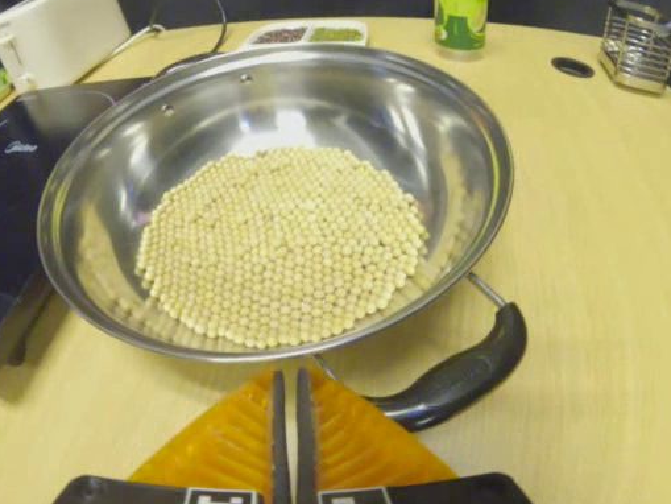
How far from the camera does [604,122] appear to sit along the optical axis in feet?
1.115

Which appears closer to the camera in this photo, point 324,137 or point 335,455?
point 335,455

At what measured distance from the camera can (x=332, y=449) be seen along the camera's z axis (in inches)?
4.03

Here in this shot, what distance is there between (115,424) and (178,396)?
0.043 metres

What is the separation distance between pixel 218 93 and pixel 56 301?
0.717 feet

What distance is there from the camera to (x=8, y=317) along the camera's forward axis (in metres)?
0.188

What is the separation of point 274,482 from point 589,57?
2.017 feet

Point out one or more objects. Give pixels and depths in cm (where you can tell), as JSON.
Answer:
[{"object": "small compartment tray", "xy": [301, 34]}, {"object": "steel pot", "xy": [360, 122], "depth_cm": 29.9}, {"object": "white toaster", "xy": [57, 29], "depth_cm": 40.9}, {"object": "wire utensil holder", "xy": [637, 42]}, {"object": "wooden table", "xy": [624, 253], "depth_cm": 24.1}]

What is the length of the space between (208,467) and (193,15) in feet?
2.820

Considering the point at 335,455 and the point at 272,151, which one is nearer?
the point at 335,455

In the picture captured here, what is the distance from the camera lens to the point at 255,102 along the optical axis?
31.0 cm

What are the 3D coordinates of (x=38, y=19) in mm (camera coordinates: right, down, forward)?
(-384, -341, 373)

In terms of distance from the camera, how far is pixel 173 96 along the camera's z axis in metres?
0.289

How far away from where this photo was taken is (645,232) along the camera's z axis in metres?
0.250

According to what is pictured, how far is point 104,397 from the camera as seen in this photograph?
0.206 m

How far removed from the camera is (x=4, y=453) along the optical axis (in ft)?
0.569

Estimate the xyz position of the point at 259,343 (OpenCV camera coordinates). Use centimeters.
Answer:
(-3.9, 5.5, 21.4)

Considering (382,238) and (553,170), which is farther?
(553,170)
